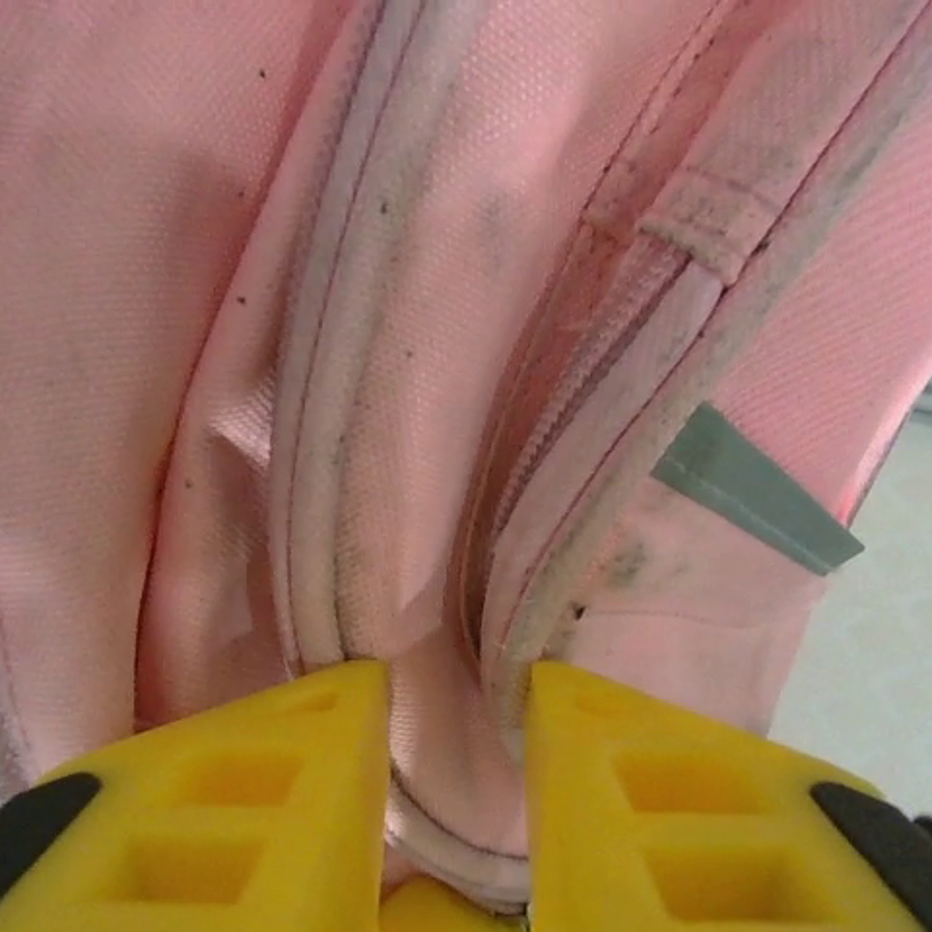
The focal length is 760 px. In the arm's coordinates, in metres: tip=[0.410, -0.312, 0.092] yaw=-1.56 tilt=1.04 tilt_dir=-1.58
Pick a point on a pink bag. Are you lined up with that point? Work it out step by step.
Pink bag: at (80, 292)
Spot straight below the gripper: (440, 693)
Gap right in the image ≈ -0.014 m
Gap up in the image ≈ 0.051 m
Image right, in the arm's axes = (cos(yaw), sin(yaw)) = (cos(-1.56), sin(-1.56)) = (0.011, -1.000)
Image up, in the arm's axes = (-sin(yaw), cos(yaw)) = (1.000, 0.011)
Move = gap right × image right + gap up × image up = -0.014 × (0.011, -1.000) + 0.051 × (1.000, 0.011) = (0.051, 0.015) m
New position = tip + move = (0.410, -0.312) + (0.051, 0.015) = (0.461, -0.297) m
Distance to move = √(0.051² + 0.015²) = 0.053 m
Lined up (within 0.02 m)? 0.053 ≥ 0.02, so no
